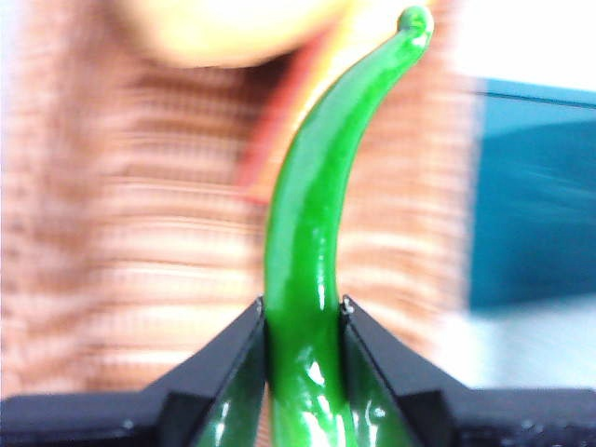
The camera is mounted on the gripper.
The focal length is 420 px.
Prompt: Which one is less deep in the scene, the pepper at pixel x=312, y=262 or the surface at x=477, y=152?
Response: That would be the pepper at pixel x=312, y=262.

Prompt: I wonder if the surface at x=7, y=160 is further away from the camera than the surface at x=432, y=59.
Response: no

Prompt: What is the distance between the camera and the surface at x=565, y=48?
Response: Roughly 12.6 inches.

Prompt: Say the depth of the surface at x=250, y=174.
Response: About 8.8 inches.

